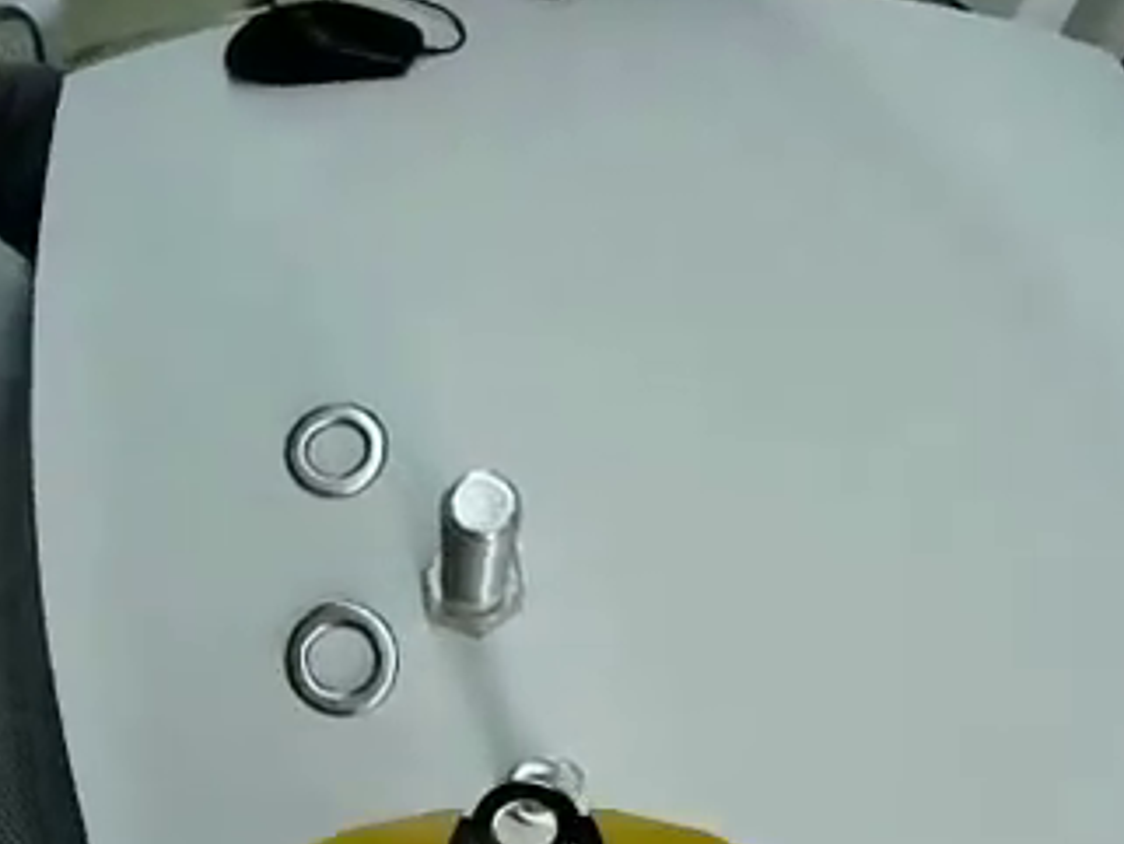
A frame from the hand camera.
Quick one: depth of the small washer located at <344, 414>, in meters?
Roughly 0.261 meters
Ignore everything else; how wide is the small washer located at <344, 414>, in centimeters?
Roughly 3.5 centimeters
